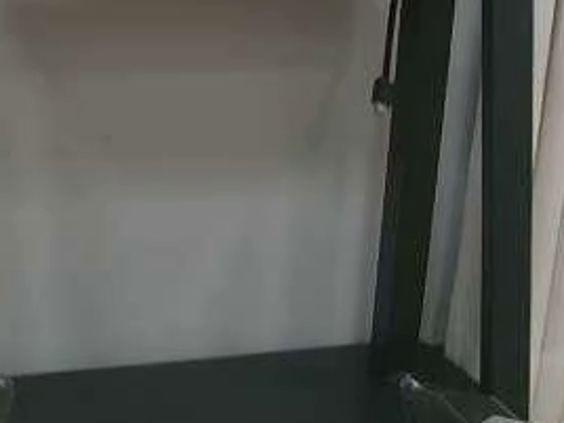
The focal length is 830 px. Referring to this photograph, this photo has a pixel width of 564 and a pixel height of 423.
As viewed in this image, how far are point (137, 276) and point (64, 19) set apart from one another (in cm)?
30.5

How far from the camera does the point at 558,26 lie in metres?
0.877

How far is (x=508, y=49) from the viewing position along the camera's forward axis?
735mm

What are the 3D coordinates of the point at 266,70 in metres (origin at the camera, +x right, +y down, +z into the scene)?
(-0.020, -0.159, 0.931)

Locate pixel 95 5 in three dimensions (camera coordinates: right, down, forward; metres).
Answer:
(-0.197, -0.218, 0.850)

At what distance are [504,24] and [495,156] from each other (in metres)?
0.113

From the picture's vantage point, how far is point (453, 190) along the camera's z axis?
39.75 inches

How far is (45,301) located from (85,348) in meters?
0.077

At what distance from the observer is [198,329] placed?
39.22 inches

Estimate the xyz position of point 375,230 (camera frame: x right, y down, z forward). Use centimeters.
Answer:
(11.1, 2.3, 103.5)

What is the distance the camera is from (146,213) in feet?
3.065

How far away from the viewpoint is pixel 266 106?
94.4 cm

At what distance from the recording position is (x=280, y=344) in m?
1.042

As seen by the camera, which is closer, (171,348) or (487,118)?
(487,118)

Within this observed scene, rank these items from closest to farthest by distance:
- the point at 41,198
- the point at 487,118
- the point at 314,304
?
1. the point at 487,118
2. the point at 41,198
3. the point at 314,304

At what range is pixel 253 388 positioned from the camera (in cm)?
91.3

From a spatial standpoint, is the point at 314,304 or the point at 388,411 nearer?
the point at 388,411

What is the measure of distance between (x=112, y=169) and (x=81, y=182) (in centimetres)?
3.8

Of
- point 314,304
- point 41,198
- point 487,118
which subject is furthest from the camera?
point 314,304

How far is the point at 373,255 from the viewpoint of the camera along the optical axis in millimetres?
1044

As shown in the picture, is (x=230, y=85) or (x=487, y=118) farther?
(x=230, y=85)

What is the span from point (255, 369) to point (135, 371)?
0.138 metres

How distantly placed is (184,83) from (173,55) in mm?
33
